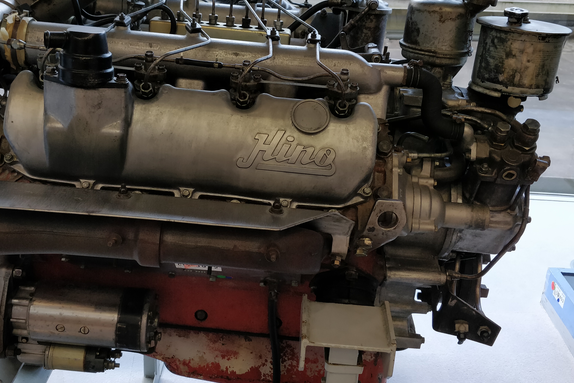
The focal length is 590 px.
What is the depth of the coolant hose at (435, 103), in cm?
113.1
